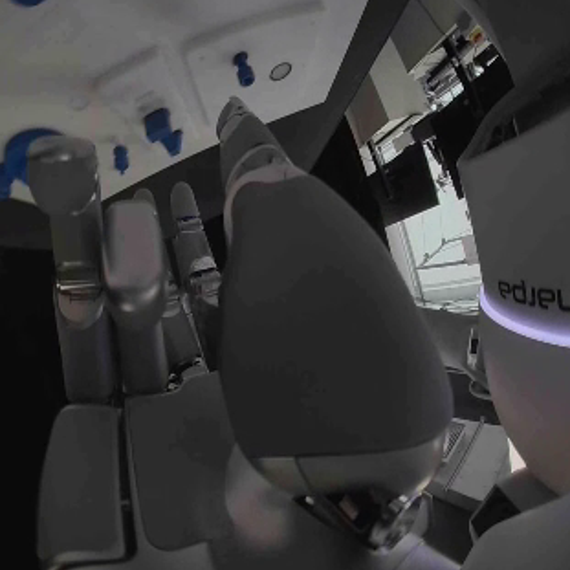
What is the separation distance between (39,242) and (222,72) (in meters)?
0.36

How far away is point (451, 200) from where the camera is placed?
2.99m

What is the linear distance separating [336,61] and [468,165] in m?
0.16

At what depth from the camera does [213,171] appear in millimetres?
357

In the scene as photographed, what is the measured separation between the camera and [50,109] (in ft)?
0.33

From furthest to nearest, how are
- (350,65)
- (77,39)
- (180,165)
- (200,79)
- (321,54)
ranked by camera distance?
(180,165) > (350,65) > (321,54) > (200,79) > (77,39)

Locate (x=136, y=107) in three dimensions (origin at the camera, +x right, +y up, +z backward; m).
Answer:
(-0.114, 0.107, -0.145)

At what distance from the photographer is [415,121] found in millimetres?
1503

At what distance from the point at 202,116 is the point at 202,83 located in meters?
0.05

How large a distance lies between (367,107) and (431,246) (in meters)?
2.69

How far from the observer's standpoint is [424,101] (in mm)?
1285

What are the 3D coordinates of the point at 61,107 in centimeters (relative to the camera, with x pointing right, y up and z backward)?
(-15.5, 9.3, -10.5)

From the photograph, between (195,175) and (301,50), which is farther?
(195,175)

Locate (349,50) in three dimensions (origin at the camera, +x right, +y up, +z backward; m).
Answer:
(0.076, 0.195, -0.210)

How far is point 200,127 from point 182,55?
0.10 metres

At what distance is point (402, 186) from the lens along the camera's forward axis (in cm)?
152.3

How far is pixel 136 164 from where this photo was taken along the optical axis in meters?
0.23

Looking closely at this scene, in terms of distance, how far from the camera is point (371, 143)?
1.43 metres

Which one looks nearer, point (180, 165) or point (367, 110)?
point (180, 165)

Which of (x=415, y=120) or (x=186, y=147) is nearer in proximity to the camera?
(x=186, y=147)

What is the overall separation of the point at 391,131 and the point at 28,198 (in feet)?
6.14

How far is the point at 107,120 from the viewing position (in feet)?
0.48

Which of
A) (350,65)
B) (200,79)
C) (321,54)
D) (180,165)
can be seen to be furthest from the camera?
(180,165)
